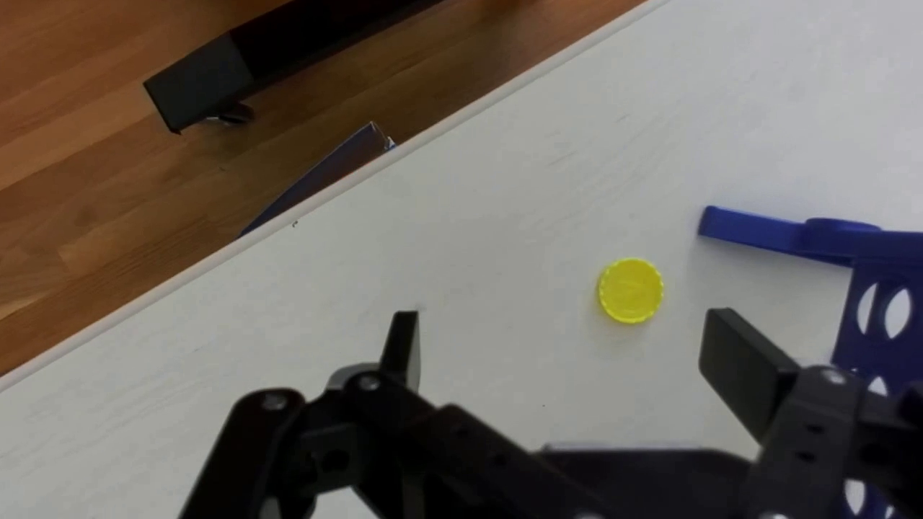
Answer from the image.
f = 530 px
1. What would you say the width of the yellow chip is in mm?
31
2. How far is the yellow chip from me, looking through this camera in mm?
255
